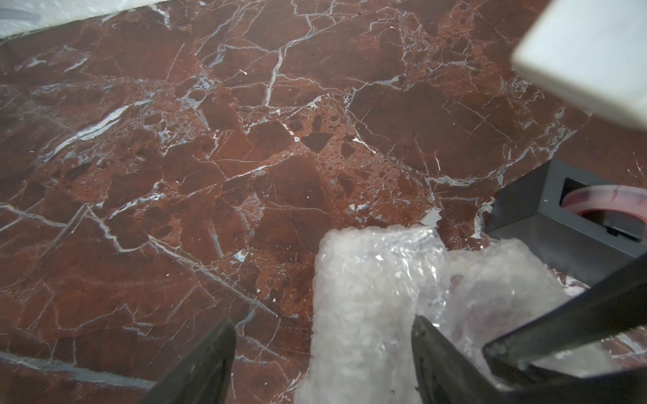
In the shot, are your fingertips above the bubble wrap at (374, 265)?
No.
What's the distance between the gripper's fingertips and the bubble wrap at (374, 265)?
The bubble wrap at (374, 265) is 3.4 cm away.
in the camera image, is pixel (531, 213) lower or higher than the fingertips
Pixel (531, 213) is higher in the camera image.
